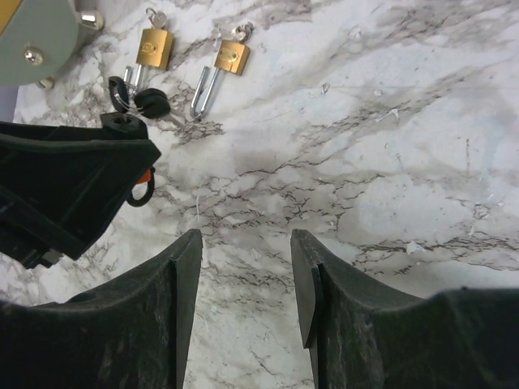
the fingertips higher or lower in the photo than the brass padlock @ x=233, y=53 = lower
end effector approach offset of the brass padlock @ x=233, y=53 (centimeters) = 20
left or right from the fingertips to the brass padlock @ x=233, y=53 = left
